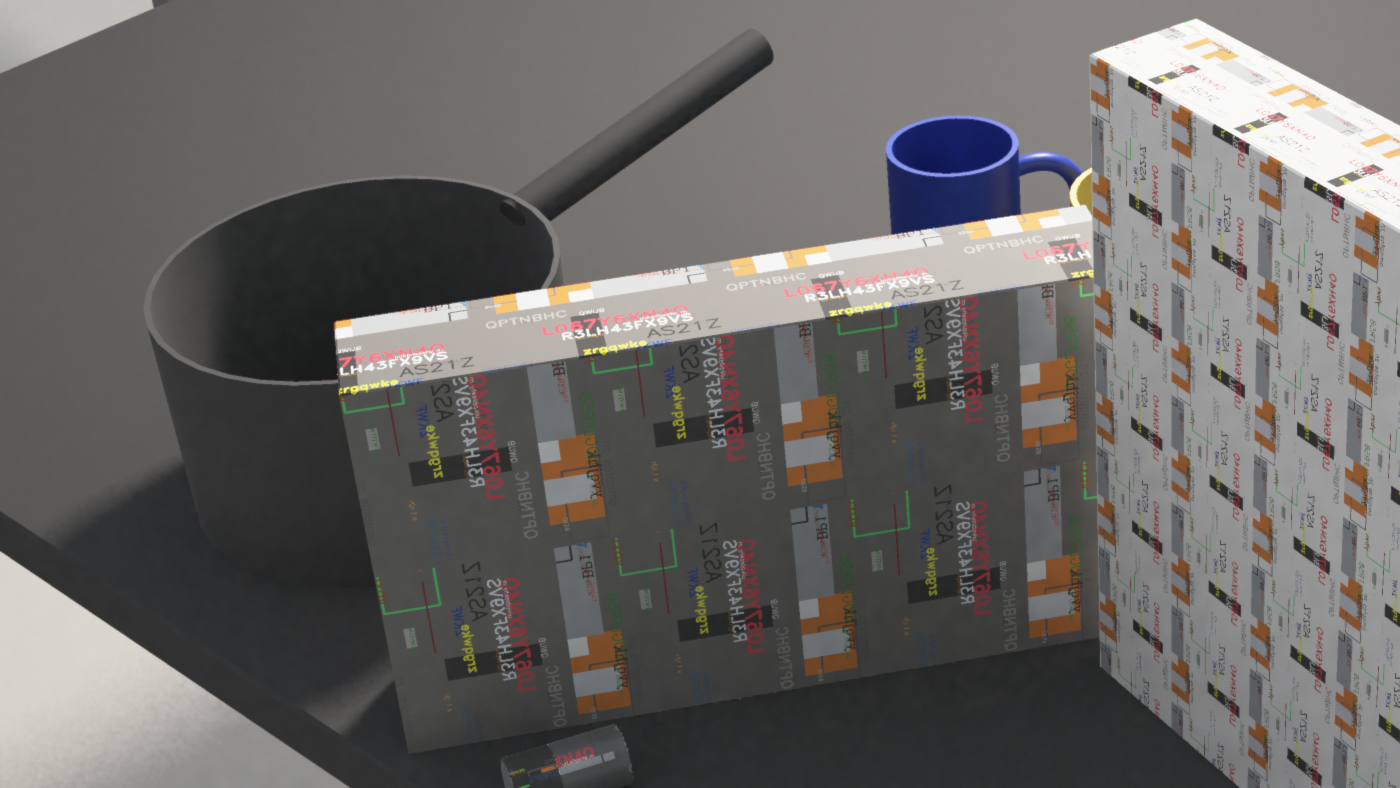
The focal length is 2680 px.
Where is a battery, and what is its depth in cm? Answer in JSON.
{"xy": [572, 763], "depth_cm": 110.2}
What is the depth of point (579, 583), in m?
1.12
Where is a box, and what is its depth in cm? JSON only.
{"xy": [730, 476], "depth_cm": 110.3}
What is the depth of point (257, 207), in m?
1.35
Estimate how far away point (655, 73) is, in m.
1.71
